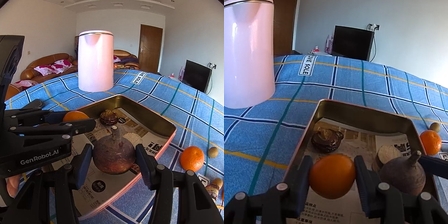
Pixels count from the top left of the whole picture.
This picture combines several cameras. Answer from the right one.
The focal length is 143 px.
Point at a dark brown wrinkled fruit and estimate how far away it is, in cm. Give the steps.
Position in the image: (327, 140)
Opposite edges: (313, 133), (339, 146)
Size in pixels = √((339 - 313)² + (146 - 133)²) = 29 px
Actual size ≈ 3.6 cm
Depth = focal length × actual size / size in pixels = 143 × 3.6 / 29 = 17.8 cm
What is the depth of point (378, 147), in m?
0.207
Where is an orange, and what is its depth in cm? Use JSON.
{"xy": [332, 175], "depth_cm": 9.2}
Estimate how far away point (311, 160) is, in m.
0.110
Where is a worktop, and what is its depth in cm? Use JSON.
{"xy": [244, 132], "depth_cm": 18.6}
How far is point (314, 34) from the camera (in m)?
2.660
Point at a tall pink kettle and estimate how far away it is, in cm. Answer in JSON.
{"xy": [245, 51], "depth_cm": 18.7}
